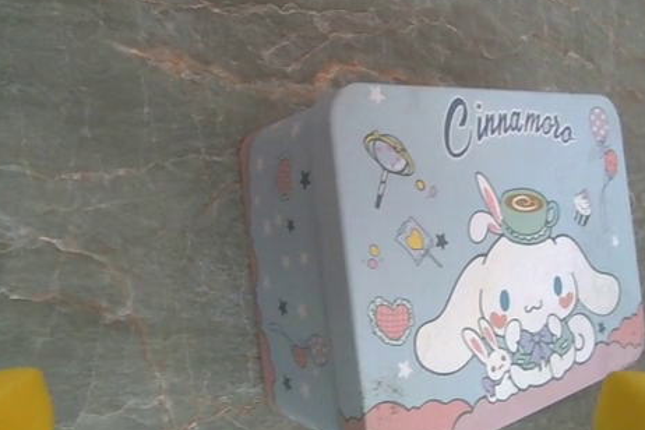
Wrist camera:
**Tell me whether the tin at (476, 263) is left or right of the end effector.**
Right.

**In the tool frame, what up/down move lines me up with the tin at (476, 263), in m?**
0.039 meters down.

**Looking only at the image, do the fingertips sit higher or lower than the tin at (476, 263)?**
Lower.

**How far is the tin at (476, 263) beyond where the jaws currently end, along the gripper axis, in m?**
Approximately 0.103 meters.

